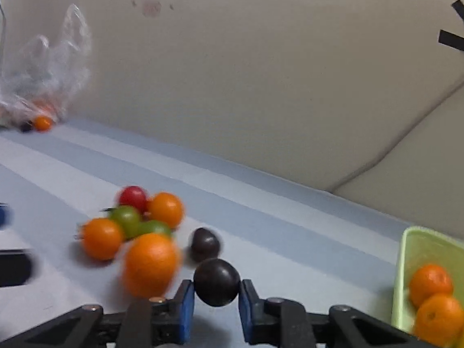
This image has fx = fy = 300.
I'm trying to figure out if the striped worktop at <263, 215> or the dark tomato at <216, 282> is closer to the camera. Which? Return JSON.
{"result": "dark tomato"}
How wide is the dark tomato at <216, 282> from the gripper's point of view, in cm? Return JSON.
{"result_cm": 2.2}
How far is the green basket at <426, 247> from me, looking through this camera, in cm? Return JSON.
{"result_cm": 20.6}
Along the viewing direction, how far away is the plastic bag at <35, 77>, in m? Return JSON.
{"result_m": 0.443}
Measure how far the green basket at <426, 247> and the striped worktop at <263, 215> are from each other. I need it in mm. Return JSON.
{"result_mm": 164}
